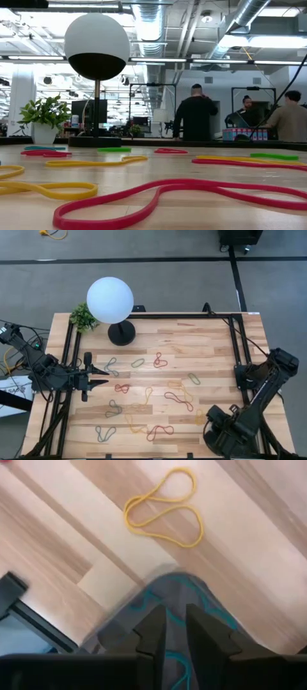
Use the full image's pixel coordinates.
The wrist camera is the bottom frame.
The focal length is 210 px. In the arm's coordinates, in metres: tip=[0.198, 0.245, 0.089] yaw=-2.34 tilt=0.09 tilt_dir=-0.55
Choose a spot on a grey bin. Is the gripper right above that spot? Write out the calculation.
Grey bin: pixel (174, 598)
Spot straight below the gripper: (169, 567)
Gap right in the image ≈ 0.005 m
Gap up in the image ≈ -0.033 m
Image right, in the arm's axes = (cos(yaw), sin(yaw)) = (cos(-2.34), sin(-2.34)) = (-0.696, -0.718)
Image up, in the arm's axes = (-sin(yaw), cos(yaw)) = (0.718, -0.696)
Move = gap right × image right + gap up × image up = 0.005 × (-0.696, -0.718) + (-0.033) × (0.718, -0.696) = (-0.027, 0.019) m
New position = tip + move = (0.198, 0.245) + (-0.027, 0.019) = (0.171, 0.264) m
Distance to move = √((-0.027)² + 0.019²) = 0.033 m
Lined up (within 0.02 m)? 0.033 ≥ 0.02, so no
